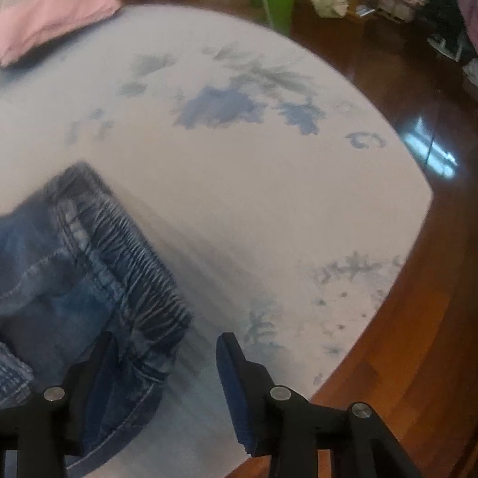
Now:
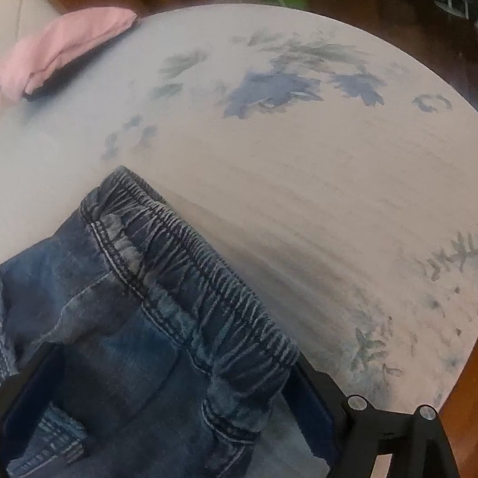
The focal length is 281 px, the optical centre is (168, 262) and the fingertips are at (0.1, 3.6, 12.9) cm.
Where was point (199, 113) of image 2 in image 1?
[154, 117]
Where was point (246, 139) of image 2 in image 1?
[188, 148]
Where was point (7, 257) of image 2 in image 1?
out of view
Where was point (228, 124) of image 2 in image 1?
[176, 132]
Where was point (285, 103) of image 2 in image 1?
[229, 121]
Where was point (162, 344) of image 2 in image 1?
[100, 305]
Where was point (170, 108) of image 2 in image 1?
[130, 107]
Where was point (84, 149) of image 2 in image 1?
[48, 132]
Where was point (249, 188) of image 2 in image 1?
[182, 190]
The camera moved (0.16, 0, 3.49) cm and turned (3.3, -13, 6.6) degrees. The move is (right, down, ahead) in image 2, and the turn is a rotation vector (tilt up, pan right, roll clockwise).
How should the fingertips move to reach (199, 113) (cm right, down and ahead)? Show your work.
In image 1: (154, 117)
Lens distortion: noticeable, but triangulation still works here
With the camera's turn undone = (154, 117) rotated by (-3.3, 13, -6.6) degrees = (202, 135)
Shift in y = 135 - 113 = 22 px
Pixels from centre = 135 - 262 = -127 px
Depth = (focal length * move down - pixels from centre * move ahead) / shift = (281 * 0 - (-127) * 3.49) / 22 = (0 - (-443.23)) / 22 = 443.23 / 22 = 20.1 cm
Right of the camera: about 2.5 cm
Down from the camera: about -11.9 cm
Offset = (right, down, depth) - fingertips = (2.5, -11.9, 20.1) - (0.1, 3.6, 12.9) = (2.4, -15.5, 7.2) cm
Between the fingers? no
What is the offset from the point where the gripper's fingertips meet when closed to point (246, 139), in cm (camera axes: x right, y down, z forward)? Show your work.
In image 1: (188, 148)
Lens distortion: too large to triangulate
Depth by eye: about 16.2 cm
Right of the camera: about 5.0 cm
Down from the camera: about -7.8 cm
Offset = (right, down, depth) - fingertips = (5.0, -7.8, 16.2) - (0.1, 3.6, 12.9) = (4.9, -11.4, 3.3) cm
Between the fingers? no
